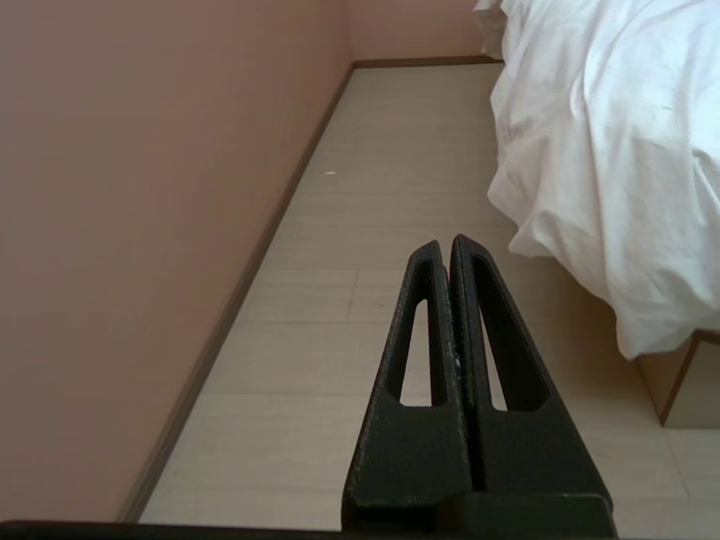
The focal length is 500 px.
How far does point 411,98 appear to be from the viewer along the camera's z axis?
2.331 m

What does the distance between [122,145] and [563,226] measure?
27.07 inches

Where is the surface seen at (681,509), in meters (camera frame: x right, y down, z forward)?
(0.498, 0.371, 0.714)

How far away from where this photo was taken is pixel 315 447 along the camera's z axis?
0.900 m

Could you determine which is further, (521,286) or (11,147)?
(521,286)

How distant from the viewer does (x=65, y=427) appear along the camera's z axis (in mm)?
697

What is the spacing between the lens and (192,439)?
3.108 ft

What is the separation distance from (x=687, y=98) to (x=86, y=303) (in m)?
0.794

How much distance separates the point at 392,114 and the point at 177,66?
4.307 ft

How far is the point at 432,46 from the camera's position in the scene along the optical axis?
8.797 feet

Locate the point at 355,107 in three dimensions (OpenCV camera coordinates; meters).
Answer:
(-0.018, -0.738, 2.281)

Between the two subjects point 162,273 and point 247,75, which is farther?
point 247,75

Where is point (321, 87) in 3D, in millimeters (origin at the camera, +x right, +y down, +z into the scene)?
(-153, -746, 2064)

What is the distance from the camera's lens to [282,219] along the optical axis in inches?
60.98

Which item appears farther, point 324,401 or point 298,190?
point 298,190

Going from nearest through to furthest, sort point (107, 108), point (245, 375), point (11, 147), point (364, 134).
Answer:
point (11, 147), point (107, 108), point (245, 375), point (364, 134)

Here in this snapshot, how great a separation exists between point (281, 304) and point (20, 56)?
2.350ft

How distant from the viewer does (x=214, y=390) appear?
103.5cm

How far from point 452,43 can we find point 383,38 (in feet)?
1.222

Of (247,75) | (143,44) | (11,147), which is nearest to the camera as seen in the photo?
(11,147)

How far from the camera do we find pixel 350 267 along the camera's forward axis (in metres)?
1.316

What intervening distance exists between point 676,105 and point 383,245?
0.961 m

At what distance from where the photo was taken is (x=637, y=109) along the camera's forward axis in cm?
46.6
